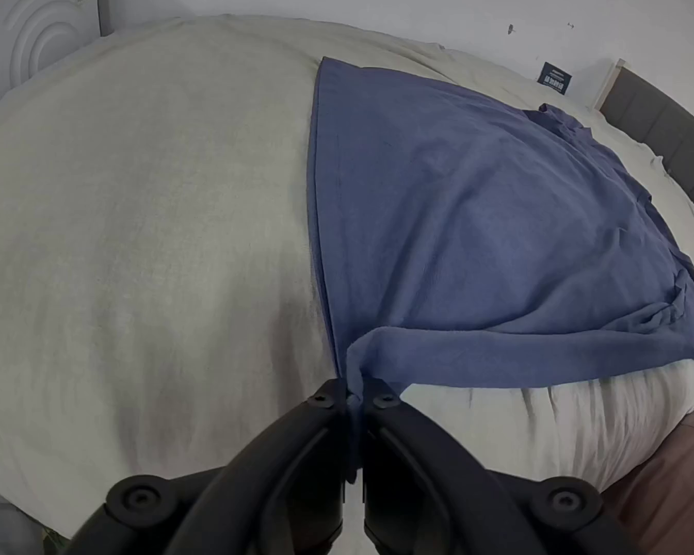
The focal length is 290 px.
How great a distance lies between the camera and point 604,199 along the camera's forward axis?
0.280 m

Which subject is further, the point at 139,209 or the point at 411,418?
the point at 139,209

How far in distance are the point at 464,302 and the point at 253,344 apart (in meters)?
0.122

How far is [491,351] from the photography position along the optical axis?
147mm

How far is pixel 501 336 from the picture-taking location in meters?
0.151

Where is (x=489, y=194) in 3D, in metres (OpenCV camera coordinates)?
(0.125, -0.070, 0.229)

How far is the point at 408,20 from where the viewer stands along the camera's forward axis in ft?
2.511

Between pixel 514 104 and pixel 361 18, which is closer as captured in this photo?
pixel 514 104

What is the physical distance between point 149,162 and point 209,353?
17.0cm

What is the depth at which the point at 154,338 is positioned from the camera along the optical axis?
0.128 metres

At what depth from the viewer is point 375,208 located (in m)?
0.201

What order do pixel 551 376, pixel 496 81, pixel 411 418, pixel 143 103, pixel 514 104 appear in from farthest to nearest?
pixel 496 81 > pixel 514 104 > pixel 143 103 > pixel 551 376 > pixel 411 418

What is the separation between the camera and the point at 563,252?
0.691 ft

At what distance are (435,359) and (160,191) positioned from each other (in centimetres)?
20.9

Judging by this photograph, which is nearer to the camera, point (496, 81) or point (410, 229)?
point (410, 229)

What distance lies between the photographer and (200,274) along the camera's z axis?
15.2 centimetres

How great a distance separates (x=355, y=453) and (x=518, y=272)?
16.9cm

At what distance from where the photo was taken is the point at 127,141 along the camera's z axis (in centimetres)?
20.3

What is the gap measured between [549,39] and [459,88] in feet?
3.300

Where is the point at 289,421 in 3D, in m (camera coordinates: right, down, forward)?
(-0.017, 0.043, 0.081)

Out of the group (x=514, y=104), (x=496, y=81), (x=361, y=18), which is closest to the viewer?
(x=514, y=104)

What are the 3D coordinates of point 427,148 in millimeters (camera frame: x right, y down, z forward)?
(76, -121, 251)

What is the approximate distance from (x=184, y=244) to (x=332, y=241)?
91mm
